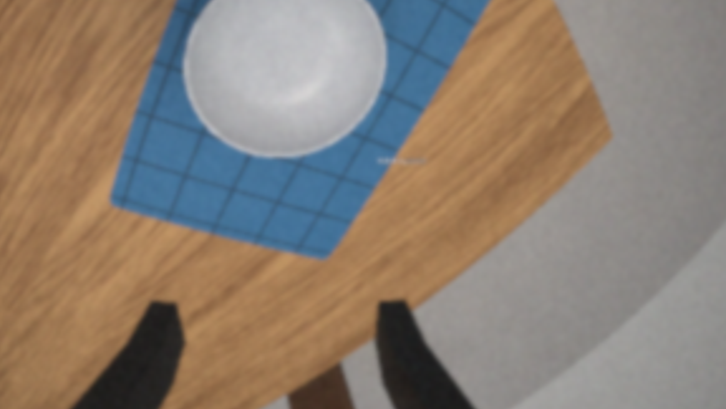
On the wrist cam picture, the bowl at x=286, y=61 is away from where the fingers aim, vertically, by 2.6 cm up.
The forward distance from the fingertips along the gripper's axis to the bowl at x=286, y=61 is 34.1 cm.
